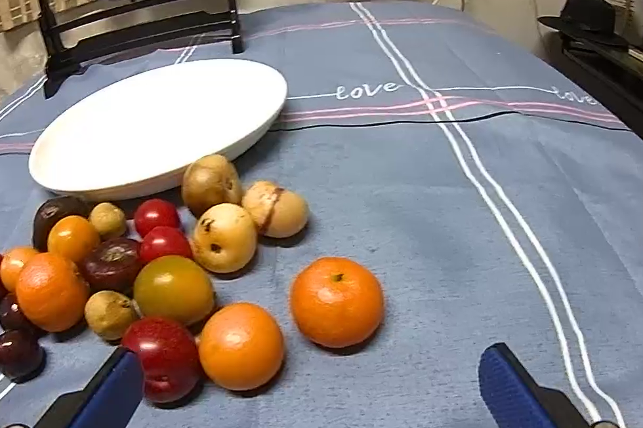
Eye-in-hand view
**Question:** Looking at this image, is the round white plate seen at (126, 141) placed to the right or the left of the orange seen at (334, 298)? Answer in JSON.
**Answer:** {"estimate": "left"}

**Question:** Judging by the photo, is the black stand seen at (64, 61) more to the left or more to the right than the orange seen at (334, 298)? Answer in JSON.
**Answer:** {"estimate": "left"}

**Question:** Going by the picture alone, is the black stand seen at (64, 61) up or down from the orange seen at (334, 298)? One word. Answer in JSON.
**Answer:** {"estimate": "up"}

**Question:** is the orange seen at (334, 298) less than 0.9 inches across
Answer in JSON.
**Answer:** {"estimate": false}

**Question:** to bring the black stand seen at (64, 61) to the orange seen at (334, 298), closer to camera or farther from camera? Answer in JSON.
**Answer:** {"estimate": "closer"}

